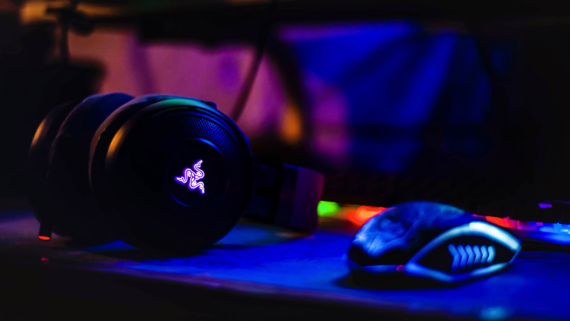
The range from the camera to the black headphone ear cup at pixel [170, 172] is 11.9 inches.
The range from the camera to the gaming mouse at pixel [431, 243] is 10.4 inches.
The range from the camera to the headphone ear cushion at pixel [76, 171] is 12.7 inches.
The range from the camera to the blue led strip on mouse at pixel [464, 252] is 10.7 inches.
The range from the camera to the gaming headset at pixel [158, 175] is 11.7 inches.
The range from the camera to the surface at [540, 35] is 18.7 inches.
